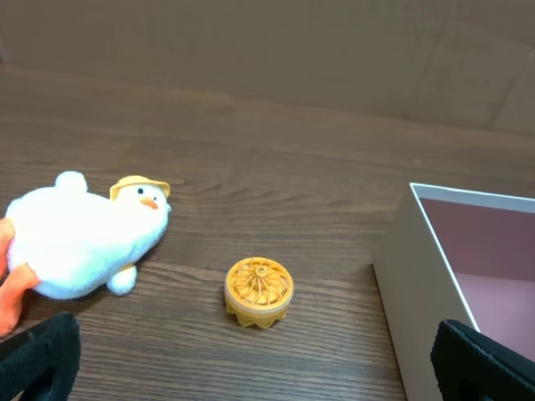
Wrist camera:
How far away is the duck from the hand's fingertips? 18.5 cm in a straight line.
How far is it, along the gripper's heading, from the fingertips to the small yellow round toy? Close to 15.1 cm.
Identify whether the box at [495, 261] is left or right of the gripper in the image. Easy: right.
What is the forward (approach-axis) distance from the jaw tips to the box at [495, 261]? Roughly 19.5 cm ahead of the tips.
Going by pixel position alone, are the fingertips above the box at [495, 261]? No.
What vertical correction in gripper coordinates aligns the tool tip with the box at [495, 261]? It's 11.5 cm down.
